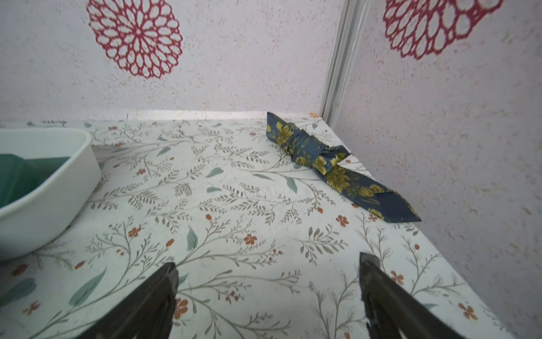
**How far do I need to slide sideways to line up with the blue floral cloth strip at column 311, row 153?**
right: 7.0 centimetres

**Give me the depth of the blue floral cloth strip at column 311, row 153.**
32.2 centimetres

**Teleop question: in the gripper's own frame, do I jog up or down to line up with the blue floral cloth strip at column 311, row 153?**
down

